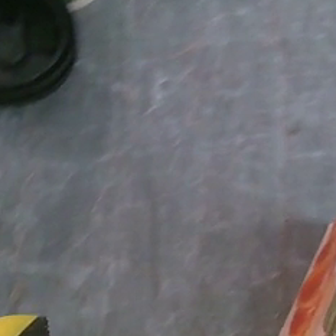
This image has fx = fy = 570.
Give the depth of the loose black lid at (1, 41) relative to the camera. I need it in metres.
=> 0.381 metres
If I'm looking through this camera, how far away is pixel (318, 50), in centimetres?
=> 41.9 centimetres
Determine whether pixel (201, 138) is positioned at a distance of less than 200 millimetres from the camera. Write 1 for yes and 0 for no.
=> 0
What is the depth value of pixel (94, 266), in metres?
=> 0.372 metres
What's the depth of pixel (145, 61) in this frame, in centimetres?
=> 41.7 centimetres
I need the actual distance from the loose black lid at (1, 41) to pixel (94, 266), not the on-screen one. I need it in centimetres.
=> 16.0 centimetres
